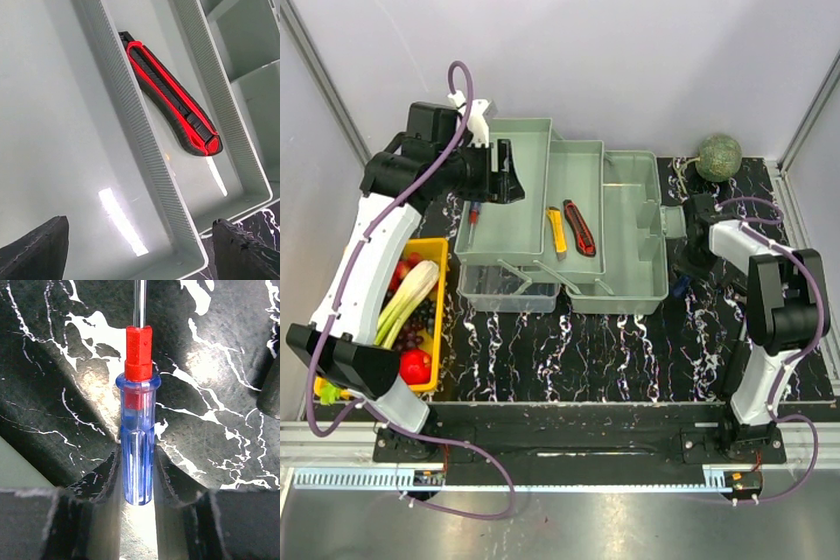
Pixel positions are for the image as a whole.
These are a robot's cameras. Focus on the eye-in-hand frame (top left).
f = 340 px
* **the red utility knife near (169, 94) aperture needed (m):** 0.032
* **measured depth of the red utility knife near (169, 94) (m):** 0.347
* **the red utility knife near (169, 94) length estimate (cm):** 15.5
